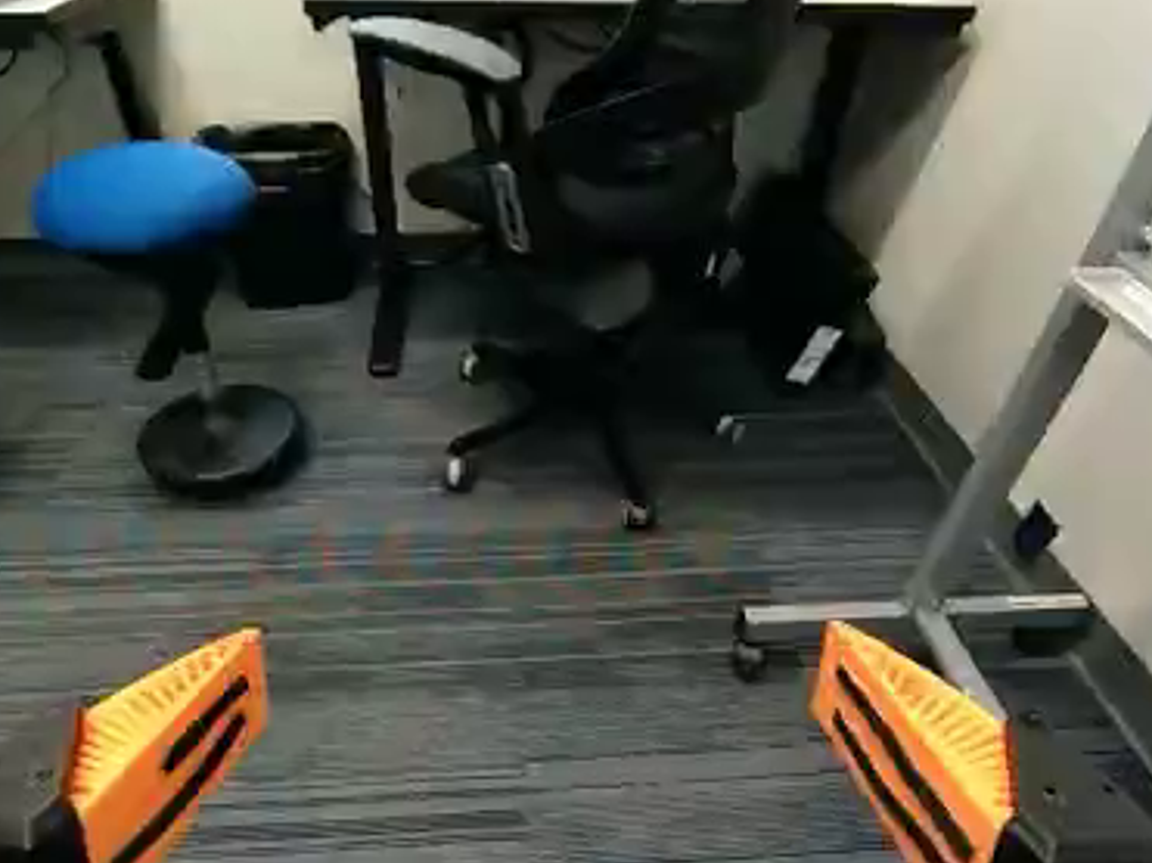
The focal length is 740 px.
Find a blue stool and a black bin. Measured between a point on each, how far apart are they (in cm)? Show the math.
Blue stool: pixel (141, 206), depth: about 106.4 cm
Black bin: pixel (293, 253), depth: about 192.2 cm
Difference across the image: about 20.4 cm
Depth difference = 192.2 - 106.4 = 85.8 cm
Distance = sqrt(difference across the image^2 + depth difference^2) = sqrt(20.4^2 + 85.8^2) = 88.2 cm
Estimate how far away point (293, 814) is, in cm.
98.3
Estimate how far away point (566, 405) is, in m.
1.60
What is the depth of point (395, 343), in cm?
182.6
